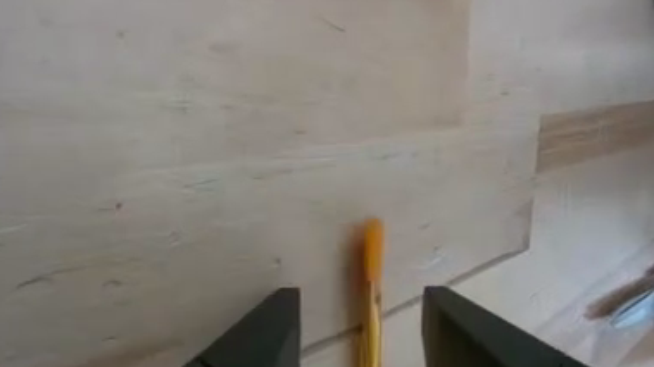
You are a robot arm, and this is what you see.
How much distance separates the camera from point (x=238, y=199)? 7.9 cm.
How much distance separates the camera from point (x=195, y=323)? 7.6 cm.
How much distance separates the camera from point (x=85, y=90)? 6.6 cm.
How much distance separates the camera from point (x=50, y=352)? 6.2 cm.
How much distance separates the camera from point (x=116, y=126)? 6.9 cm.
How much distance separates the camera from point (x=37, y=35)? 6.2 cm.
